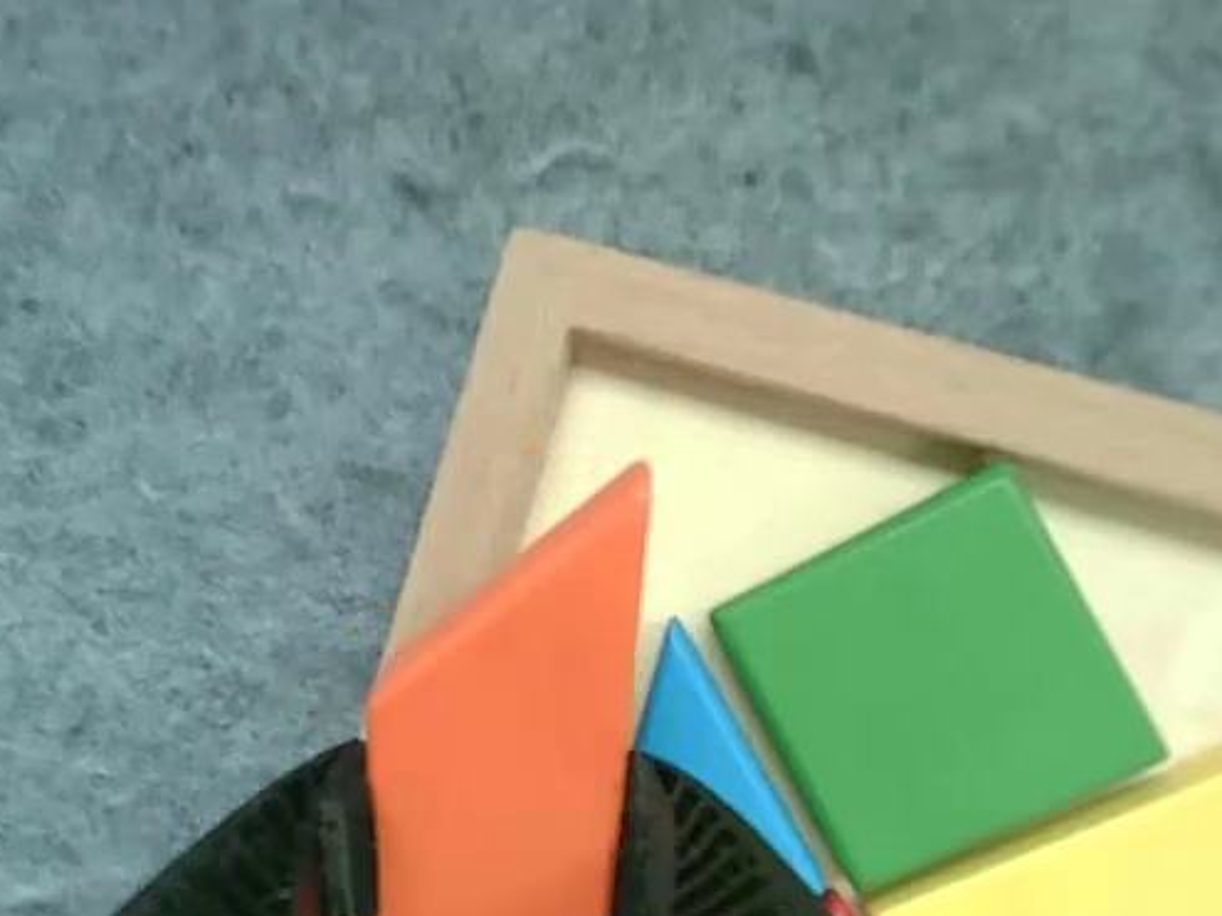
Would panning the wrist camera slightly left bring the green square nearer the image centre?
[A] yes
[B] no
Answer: B
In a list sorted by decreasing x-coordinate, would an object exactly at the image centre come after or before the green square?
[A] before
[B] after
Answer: B
